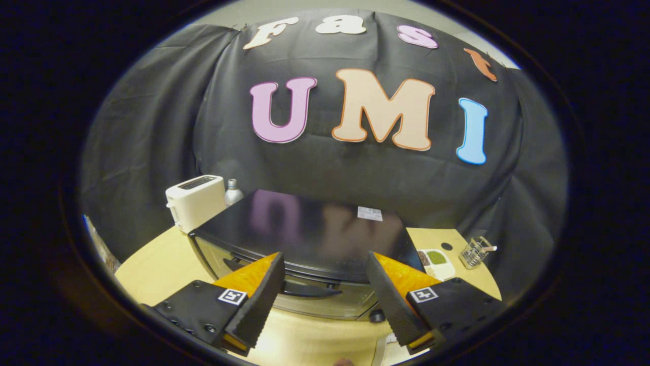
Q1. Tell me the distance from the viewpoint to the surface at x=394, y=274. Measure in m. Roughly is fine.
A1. Roughly 0.10 metres

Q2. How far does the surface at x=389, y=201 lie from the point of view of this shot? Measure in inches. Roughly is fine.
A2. Roughly 24 inches

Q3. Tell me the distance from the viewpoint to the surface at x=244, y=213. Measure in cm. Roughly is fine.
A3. Roughly 26 centimetres

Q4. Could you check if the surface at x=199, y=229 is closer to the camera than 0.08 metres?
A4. No

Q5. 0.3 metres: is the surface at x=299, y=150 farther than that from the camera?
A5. Yes

